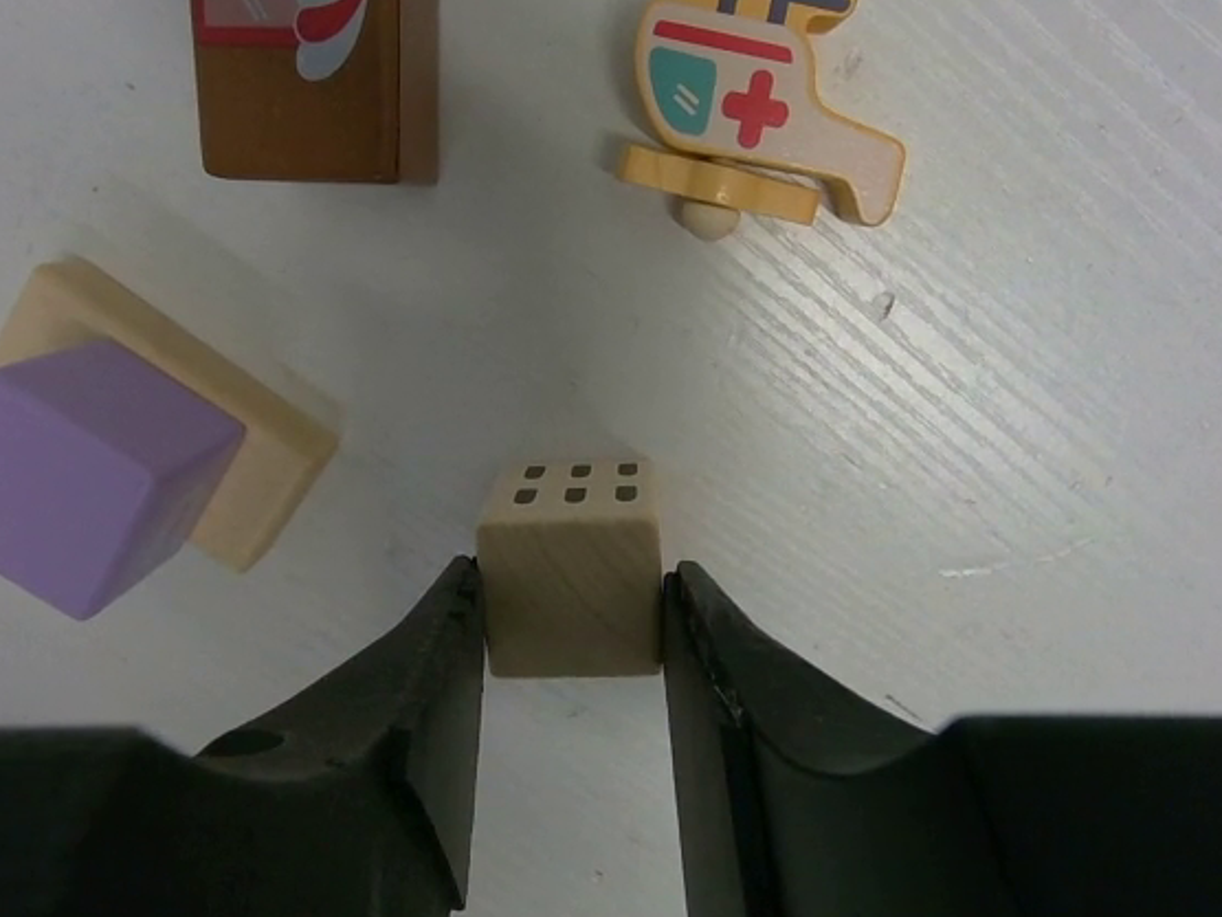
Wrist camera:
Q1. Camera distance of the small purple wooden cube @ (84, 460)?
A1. About 124 millimetres.

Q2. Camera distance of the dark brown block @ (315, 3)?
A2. About 118 millimetres.

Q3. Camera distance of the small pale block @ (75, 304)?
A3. About 150 millimetres.

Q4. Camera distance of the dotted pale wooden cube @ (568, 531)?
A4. About 138 millimetres.

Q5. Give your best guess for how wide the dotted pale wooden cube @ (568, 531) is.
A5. About 29 millimetres.

